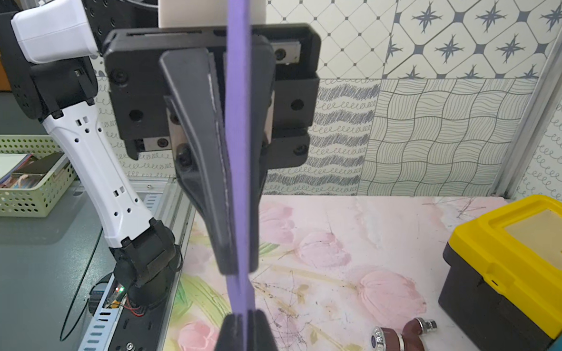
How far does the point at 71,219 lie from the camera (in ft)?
2.192

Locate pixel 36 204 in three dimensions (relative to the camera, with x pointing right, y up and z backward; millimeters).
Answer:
(-536, -60, -643)

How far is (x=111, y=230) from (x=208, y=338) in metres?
0.220

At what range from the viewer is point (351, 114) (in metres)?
0.728

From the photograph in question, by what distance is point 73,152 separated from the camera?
408mm

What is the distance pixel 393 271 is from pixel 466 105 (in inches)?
14.77

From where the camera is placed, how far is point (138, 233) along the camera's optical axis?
0.469 metres

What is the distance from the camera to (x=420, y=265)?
0.657m

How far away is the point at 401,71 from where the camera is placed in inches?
26.76

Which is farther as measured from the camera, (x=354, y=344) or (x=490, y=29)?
(x=490, y=29)

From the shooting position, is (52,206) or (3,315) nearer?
(3,315)

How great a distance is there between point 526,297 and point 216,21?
47.6cm

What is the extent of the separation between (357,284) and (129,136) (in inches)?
21.36

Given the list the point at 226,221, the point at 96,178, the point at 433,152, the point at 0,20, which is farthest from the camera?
the point at 433,152

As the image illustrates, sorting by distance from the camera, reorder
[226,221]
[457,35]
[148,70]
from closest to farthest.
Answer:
[226,221], [148,70], [457,35]

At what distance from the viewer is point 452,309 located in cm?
56.5

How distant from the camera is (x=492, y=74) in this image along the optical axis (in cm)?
70.3

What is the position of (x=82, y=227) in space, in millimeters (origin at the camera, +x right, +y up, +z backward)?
(-433, -105, -656)

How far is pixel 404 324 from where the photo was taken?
1.850 feet

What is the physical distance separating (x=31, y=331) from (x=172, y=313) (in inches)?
8.80

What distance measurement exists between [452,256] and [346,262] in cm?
18.7

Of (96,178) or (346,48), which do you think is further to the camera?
(346,48)

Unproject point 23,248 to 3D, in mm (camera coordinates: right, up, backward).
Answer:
(-527, -139, -603)
